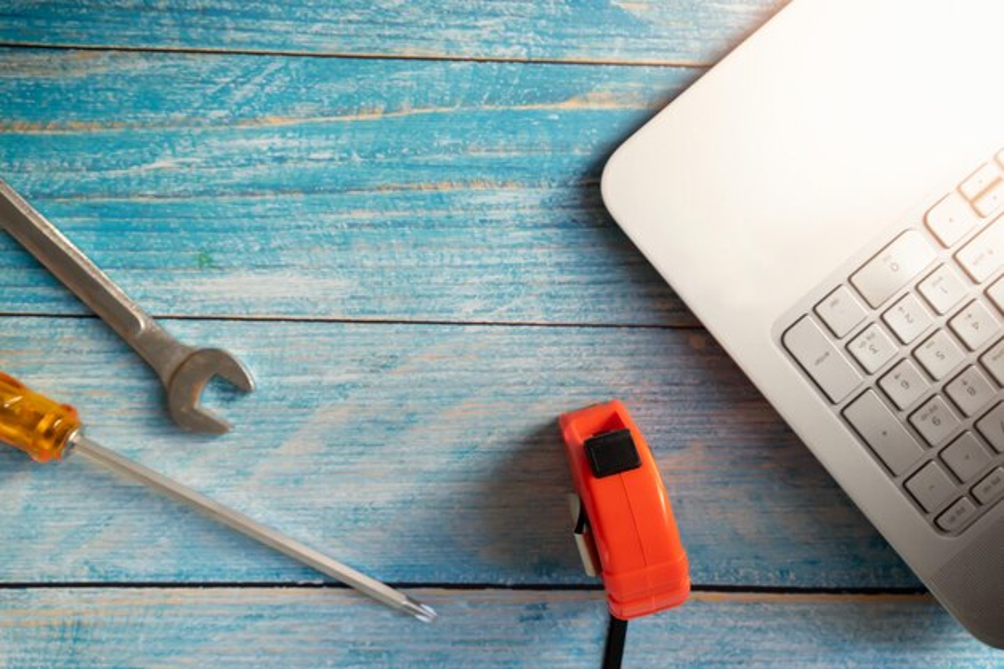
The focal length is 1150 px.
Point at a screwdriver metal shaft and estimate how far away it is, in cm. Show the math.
Location: (247, 528)
Opposite edges: (71, 438), (433, 618)
Size in pixels = sqrt((433 - 71)^2 + (618 - 438)^2) = 404 px
Real size: about 15.9 cm
Depth = focal length * real size / size in pixels = 1150 * 15.9 / 404 = 45.3 cm
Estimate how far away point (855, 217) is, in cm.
43.0
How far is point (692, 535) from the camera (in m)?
0.472
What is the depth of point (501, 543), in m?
0.470
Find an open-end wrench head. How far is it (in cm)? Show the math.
Location: (198, 382)
Opposite edges: (180, 424), (226, 352)
Size in pixels = sqrt((226 - 180)^2 + (424 - 352)^2) = 85 px
Real size: about 3.4 cm
Depth = focal length * real size / size in pixels = 1150 * 3.4 / 85 = 46.0 cm
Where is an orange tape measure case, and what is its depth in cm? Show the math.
Location: (624, 512)
Opposite edges: (591, 406), (655, 612)
Size in pixels = sqrt((655 - 591)^2 + (612 - 406)^2) = 216 px
Real size: about 7.9 cm
Depth = focal length * real size / size in pixels = 1150 * 7.9 / 216 = 42.1 cm
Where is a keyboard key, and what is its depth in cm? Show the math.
Location: (894, 267)
Opposite edges: (862, 294), (926, 241)
Size in pixels = sqrt((926 - 862)^2 + (294 - 241)^2) = 83 px
Real size: about 3.1 cm
Depth = focal length * real size / size in pixels = 1150 * 3.1 / 83 = 43.0 cm
